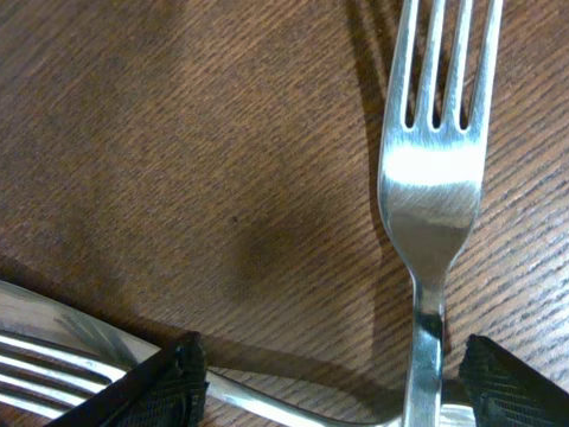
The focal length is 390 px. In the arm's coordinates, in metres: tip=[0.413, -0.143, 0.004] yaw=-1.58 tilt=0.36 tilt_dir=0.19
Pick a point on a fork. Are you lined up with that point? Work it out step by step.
Fork: pixel (433, 154)
Going straight down, the gripper lands at: (336, 331)
Offset right in the image ≈ 0.025 m
Offset up in the image ≈ 0.049 m
Image right, in the arm's axes = (cos(yaw), sin(yaw)) = (cos(-1.58), sin(-1.58)) = (-0.009, -1.000)
Image up, in the arm's axes = (-sin(yaw), cos(yaw)) = (1.000, -0.009)
Move = offset right × image right + offset up × image up = 0.025 × (-0.009, -1.000) + 0.049 × (1.000, -0.009) = (0.049, -0.025) m
New position = tip + move = (0.413, -0.143) + (0.049, -0.025) = (0.462, -0.168) m
Distance to move = √(0.049² + (-0.025)²) = 0.055 m
Lined up (within 0.02 m)? 0.055 ≥ 0.02, so no
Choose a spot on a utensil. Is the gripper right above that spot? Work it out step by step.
Utensil: pixel (2, 312)
Going straight down, the gripper lands at: (336, 331)
Offset right in the image ≈ -0.102 m
Offset up in the image ≈ 0.002 m
Image right, in the arm's axes = (cos(yaw), sin(yaw)) = (cos(-1.58), sin(-1.58)) = (-0.009, -1.000)
Image up, in the arm's axes = (-sin(yaw), cos(yaw)) = (1.000, -0.009)
Move = offset right × image right + offset up × image up = -0.102 × (-0.009, -1.000) + 0.002 × (1.000, -0.009) = (0.003, 0.102) m
New position = tip + move = (0.413, -0.143) + (0.003, 0.102) = (0.416, -0.041) m
Distance to move = √(0.003² + 0.102²) = 0.102 m
Lined up (within 0.02 m)? 0.102 ≥ 0.02, so no
